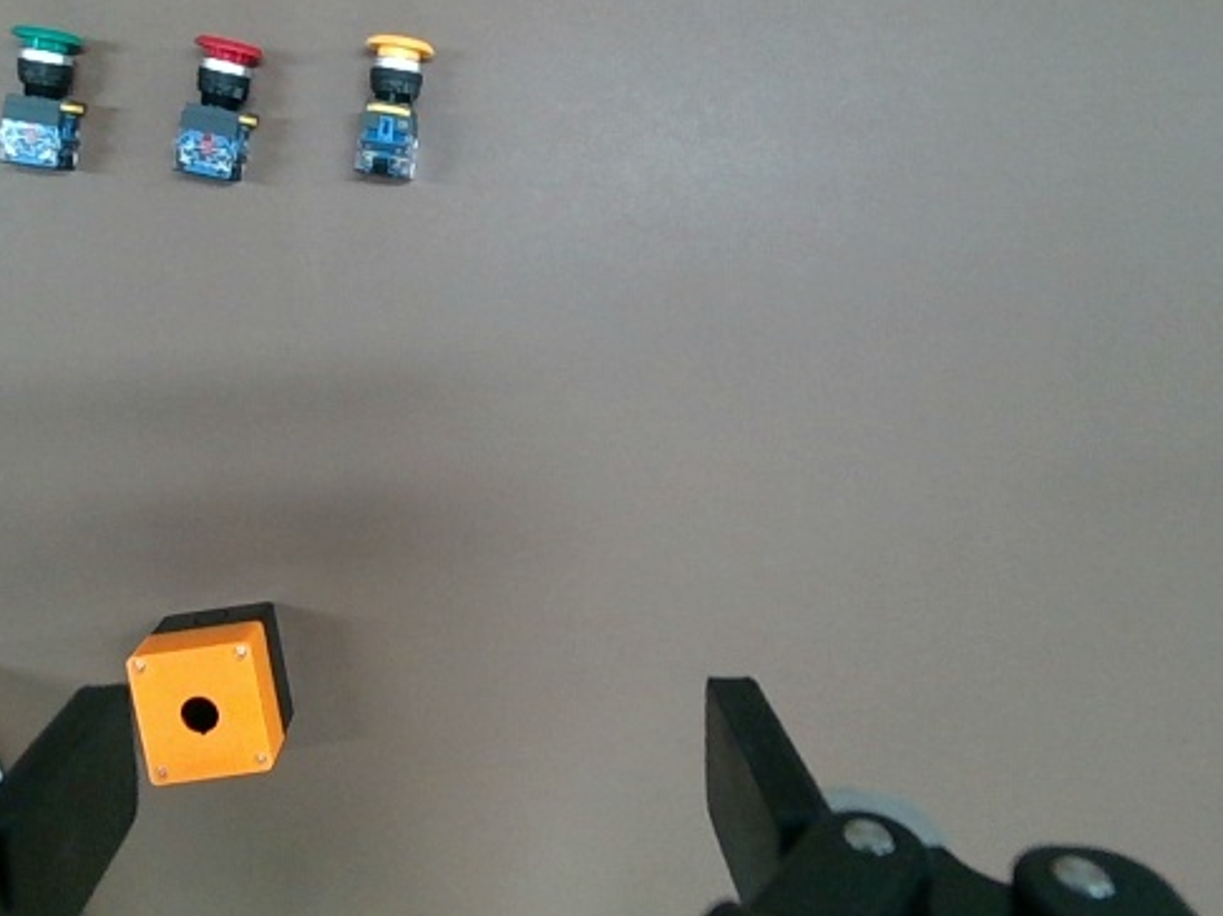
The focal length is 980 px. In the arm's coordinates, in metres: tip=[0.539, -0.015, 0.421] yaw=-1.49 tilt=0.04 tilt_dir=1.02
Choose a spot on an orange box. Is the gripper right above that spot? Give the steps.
Orange box: pixel (212, 703)
Going straight down, the gripper lands at: (485, 378)
Gap right in the image ~ -0.156 m
Gap up in the image ~ -0.179 m
Image right, in the arm's axes = (cos(yaw), sin(yaw)) = (cos(-1.49), sin(-1.49)) = (0.081, -0.997)
Image up, in the arm's axes = (-sin(yaw), cos(yaw)) = (0.997, 0.081)
Move = gap right * image right + gap up * image up = -0.156 * (0.081, -0.997) + (-0.179) * (0.997, 0.081) = (-0.191, 0.141) m
Goal = tip + move = (0.539, -0.015) + (-0.191, 0.141) = (0.348, 0.126) m
Distance to move = sqrt((-0.191)**2 + 0.141**2) = 0.237 m
Lined up (within 0.02 m)? 0.237 >= 0.02, so no
